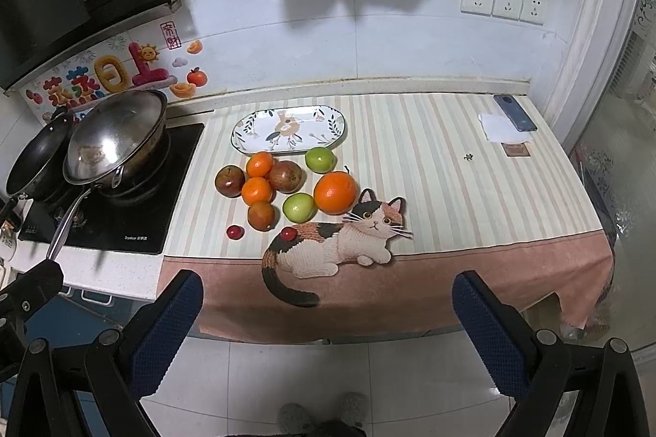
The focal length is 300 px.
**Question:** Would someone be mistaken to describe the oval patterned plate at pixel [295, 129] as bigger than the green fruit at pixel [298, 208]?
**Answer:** no

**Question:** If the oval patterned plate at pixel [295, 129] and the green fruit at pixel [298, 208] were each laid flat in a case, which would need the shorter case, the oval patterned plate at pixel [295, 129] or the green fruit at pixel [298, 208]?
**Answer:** the green fruit

